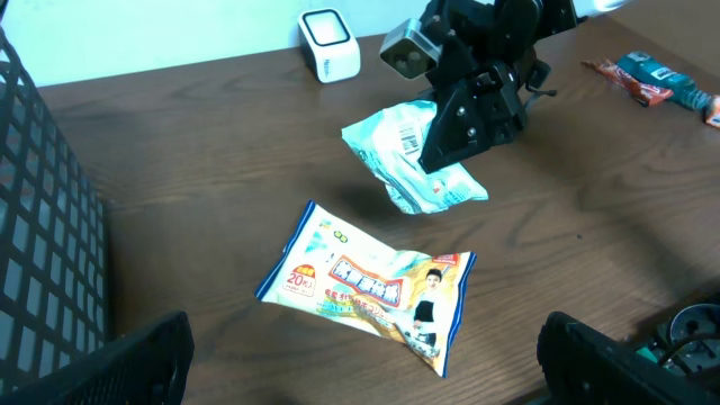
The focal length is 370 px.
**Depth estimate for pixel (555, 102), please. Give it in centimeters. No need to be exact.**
roughly 69 centimeters

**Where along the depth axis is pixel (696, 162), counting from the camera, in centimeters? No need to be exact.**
roughly 61 centimeters

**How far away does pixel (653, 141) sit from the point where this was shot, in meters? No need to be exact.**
roughly 0.64 meters

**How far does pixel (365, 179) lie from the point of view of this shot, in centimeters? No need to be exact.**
roughly 54 centimeters

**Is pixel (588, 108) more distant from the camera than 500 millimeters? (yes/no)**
yes

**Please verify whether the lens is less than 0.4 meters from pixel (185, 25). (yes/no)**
no

